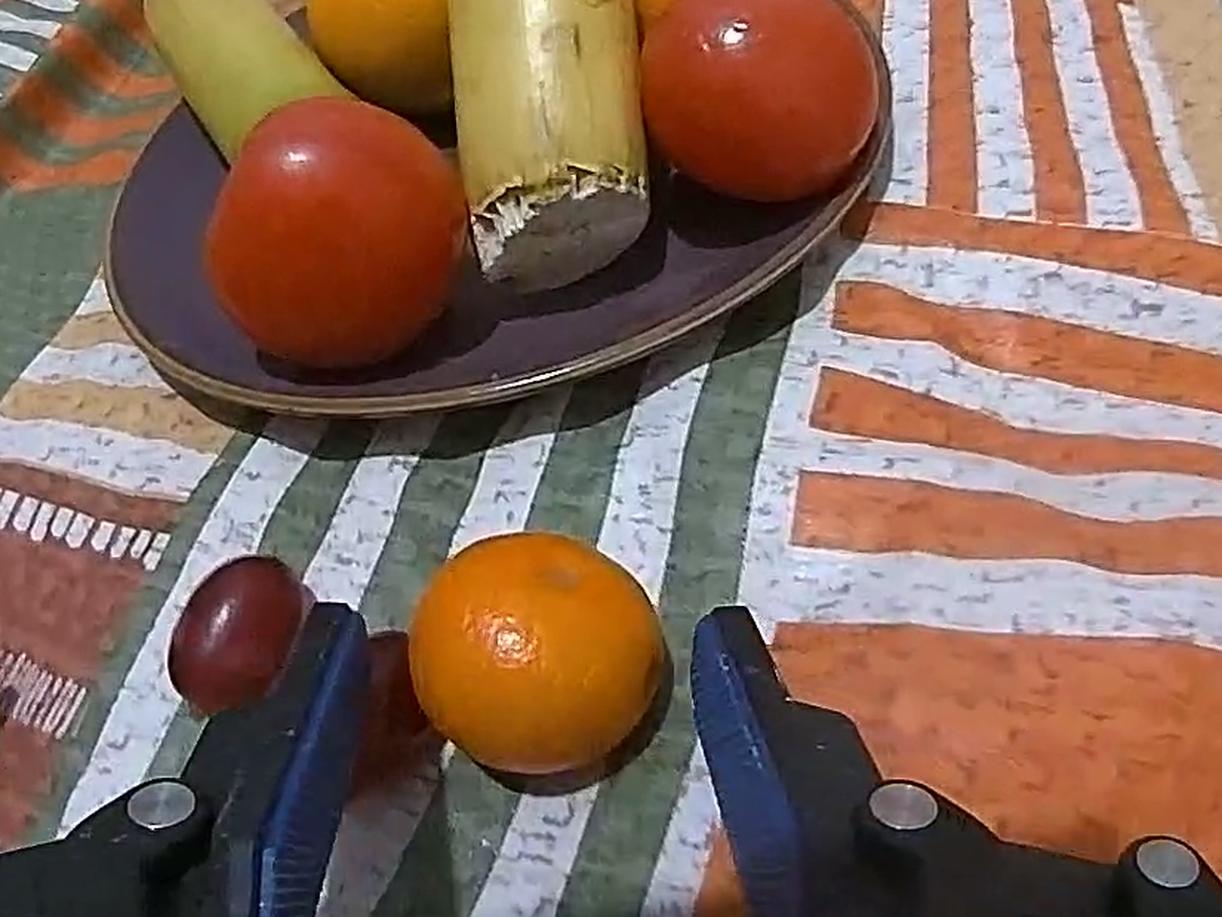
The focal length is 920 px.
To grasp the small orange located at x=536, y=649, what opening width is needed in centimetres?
3.2cm
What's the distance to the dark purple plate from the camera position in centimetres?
17.5cm
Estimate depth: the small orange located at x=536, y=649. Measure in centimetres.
10.8cm
